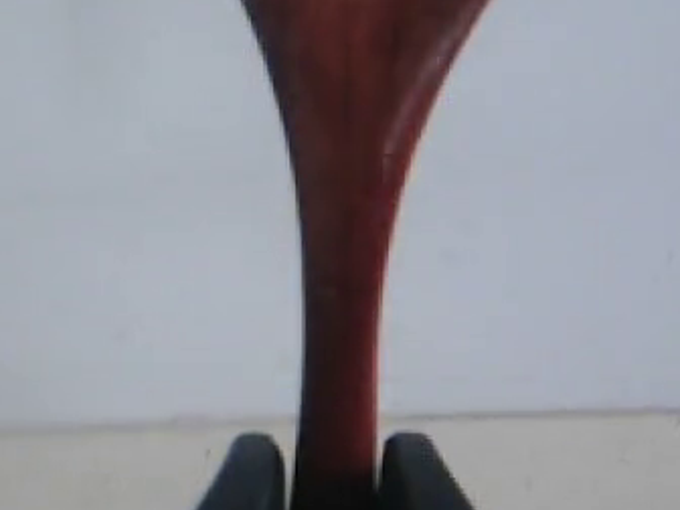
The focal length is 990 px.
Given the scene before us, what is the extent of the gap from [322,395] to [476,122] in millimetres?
232

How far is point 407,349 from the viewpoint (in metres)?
0.412

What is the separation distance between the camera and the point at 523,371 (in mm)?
420

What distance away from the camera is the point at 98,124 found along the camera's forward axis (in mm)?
329

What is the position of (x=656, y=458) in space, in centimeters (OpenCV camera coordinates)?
(13.4, 8.6, 42.5)

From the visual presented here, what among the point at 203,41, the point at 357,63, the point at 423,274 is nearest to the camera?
the point at 357,63

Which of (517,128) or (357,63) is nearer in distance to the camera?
(357,63)

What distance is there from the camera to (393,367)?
1.388 ft

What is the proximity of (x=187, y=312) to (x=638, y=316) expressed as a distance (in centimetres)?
17.8

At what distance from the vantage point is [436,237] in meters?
0.359

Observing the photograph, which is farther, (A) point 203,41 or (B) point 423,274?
(B) point 423,274

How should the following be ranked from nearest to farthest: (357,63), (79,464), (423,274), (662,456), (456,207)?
1. (357,63)
2. (456,207)
3. (423,274)
4. (662,456)
5. (79,464)

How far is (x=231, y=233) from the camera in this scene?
0.364 metres

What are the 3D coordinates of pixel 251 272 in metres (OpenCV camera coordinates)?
(-0.034, 0.007, 0.380)

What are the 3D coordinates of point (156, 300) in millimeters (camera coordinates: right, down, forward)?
(-73, 18, 397)

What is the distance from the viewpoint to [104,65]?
312 mm

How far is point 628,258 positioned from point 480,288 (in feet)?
0.180

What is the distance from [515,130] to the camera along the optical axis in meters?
0.321

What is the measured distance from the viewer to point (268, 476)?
10.3 centimetres

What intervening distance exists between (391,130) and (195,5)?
211 millimetres

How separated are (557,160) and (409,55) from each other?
24.4cm

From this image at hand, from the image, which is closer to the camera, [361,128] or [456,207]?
[361,128]
